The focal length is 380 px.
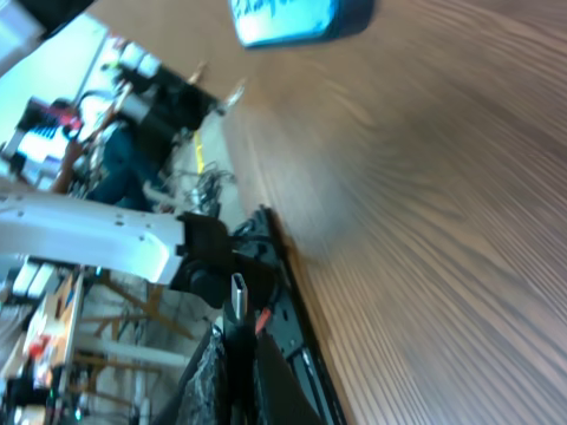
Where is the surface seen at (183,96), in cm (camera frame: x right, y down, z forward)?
(-88.5, -102.9, 331.3)

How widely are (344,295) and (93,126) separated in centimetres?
333.9

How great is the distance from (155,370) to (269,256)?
2.350m

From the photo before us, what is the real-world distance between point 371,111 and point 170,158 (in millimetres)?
3110

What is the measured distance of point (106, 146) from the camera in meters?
2.964

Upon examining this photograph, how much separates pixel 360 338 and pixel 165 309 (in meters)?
2.459

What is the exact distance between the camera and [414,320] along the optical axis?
1.169 feet

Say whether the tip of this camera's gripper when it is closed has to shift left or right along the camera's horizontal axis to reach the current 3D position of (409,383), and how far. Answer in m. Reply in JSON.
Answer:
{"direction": "right", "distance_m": 0.115}

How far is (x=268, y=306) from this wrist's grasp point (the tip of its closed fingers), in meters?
0.392

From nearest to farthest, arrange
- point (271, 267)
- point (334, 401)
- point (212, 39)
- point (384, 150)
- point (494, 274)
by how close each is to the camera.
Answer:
point (494, 274) → point (334, 401) → point (384, 150) → point (271, 267) → point (212, 39)

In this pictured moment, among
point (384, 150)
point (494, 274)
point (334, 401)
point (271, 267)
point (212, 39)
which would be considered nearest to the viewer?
point (494, 274)

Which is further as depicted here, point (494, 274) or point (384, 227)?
point (384, 227)

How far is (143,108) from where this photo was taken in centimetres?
323.2

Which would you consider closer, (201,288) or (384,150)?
(201,288)

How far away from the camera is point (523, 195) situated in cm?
32.7

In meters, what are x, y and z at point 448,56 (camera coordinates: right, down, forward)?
(0.184, -0.176, 0.444)

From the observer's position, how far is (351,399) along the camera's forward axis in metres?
0.371

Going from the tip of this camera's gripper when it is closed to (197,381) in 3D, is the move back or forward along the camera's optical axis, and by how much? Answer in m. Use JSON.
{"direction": "back", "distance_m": 0.030}

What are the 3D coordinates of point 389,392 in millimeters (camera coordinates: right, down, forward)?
(93, 160, 348)

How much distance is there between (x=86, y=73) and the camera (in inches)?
128.16

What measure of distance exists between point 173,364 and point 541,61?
201.9 cm

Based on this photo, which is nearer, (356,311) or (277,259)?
(356,311)

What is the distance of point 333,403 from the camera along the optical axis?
38.0 cm

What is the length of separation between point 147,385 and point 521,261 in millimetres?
2678

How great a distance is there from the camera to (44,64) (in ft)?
10.138

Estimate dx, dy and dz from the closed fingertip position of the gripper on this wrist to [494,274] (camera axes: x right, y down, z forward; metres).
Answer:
(0.176, 0.015, 0.226)

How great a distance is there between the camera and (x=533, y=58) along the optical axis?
0.367 m
